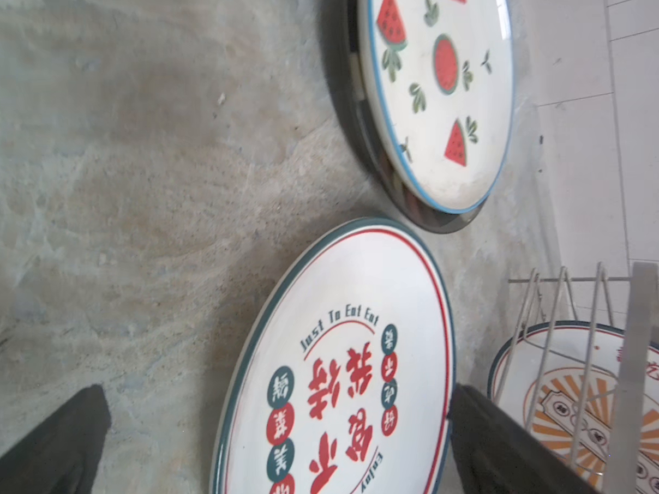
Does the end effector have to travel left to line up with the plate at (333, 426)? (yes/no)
No

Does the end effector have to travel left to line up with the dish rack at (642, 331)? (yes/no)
No

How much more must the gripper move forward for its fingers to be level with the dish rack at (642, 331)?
I'd say 0.139 m.

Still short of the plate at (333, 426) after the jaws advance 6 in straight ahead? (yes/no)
No

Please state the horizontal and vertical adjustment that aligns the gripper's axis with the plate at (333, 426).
You'd move 0.033 m right and 0.112 m down.

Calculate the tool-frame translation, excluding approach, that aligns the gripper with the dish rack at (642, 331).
Shift 0.278 m right and 0.119 m down.

